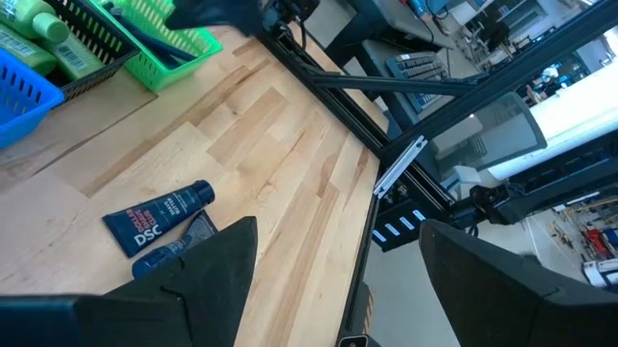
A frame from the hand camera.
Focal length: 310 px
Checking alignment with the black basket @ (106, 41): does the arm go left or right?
left

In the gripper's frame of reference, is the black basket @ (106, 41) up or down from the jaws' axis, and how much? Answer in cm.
8 cm up

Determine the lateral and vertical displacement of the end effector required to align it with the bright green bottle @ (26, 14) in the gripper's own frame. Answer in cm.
27 cm left and 10 cm up

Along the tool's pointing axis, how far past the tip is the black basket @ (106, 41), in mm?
272 mm

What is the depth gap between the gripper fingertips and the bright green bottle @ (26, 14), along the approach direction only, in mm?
216 mm

